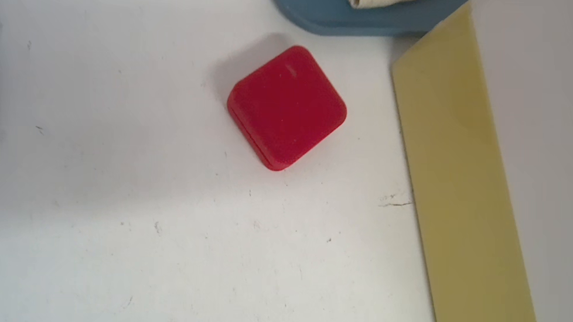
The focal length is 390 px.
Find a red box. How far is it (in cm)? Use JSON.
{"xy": [284, 102], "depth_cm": 24.2}
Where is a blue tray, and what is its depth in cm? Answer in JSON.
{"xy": [311, 2], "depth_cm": 27.8}
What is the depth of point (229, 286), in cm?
23.0
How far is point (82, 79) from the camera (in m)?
0.228
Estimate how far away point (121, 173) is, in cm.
22.4
